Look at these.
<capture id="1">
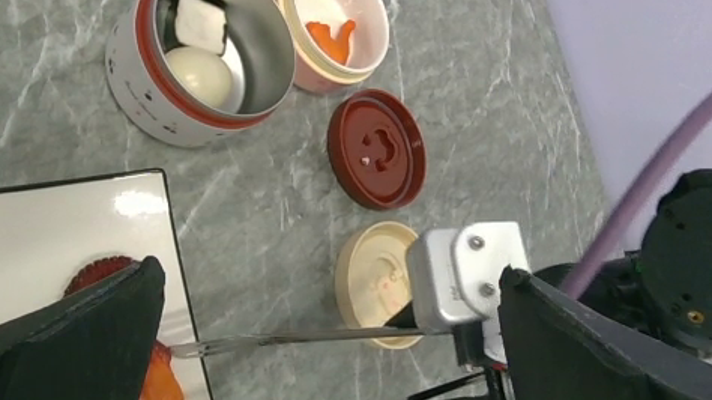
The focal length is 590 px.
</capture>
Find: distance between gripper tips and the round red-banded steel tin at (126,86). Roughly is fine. approx. 30 cm
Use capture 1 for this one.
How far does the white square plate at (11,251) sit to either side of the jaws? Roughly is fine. 20 cm left
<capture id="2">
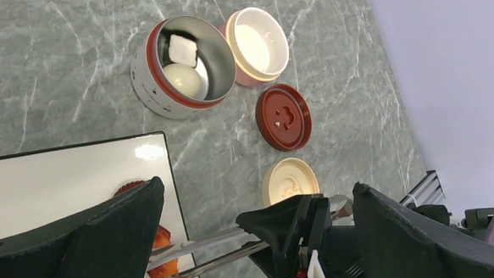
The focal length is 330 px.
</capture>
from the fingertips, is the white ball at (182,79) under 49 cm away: yes
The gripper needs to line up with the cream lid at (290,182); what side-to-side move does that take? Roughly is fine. 4 cm right
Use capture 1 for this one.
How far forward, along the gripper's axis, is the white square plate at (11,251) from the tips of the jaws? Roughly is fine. approx. 11 cm
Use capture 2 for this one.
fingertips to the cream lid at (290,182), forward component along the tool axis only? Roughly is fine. approx. 23 cm
